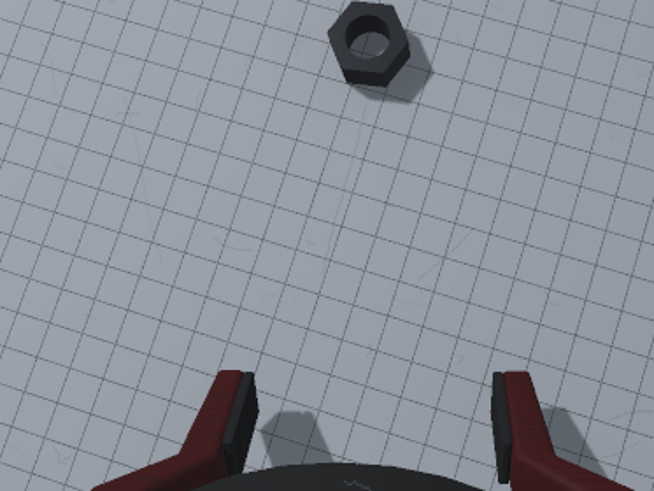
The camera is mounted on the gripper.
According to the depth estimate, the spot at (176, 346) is 7 inches from the camera.
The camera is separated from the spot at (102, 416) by 7 inches.
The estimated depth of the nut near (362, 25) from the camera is 7 inches.
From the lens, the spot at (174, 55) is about 7 inches away.
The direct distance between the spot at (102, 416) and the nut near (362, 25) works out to 4 inches.
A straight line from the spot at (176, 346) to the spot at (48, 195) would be 2 inches long.
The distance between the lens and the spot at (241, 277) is 7 inches.
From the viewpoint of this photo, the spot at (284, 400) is 7 inches away.
